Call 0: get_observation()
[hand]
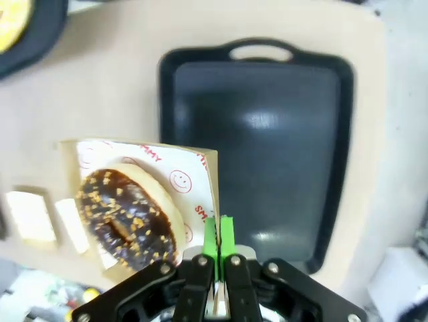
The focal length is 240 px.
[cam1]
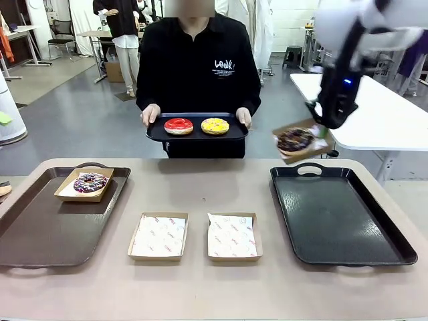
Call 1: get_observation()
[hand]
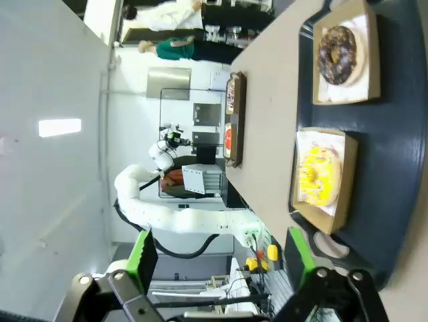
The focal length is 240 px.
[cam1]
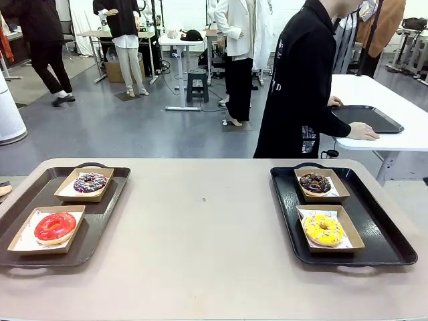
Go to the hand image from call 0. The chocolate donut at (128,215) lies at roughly fifteen centimetres from the camera.
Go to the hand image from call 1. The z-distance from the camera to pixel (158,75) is four hundred thirteen centimetres.
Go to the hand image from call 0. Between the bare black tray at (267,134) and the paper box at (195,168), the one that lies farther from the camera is the bare black tray.
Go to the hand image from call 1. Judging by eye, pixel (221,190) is two hundred sixteen centimetres from the camera.
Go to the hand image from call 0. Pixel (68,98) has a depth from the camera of thirty-six centimetres.
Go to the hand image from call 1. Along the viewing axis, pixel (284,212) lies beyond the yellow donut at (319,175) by twenty centimetres.
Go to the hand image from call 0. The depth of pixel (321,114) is thirty-four centimetres.
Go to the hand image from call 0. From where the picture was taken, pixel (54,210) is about forty-three centimetres away.
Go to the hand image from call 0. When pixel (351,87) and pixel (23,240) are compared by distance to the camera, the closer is pixel (351,87).
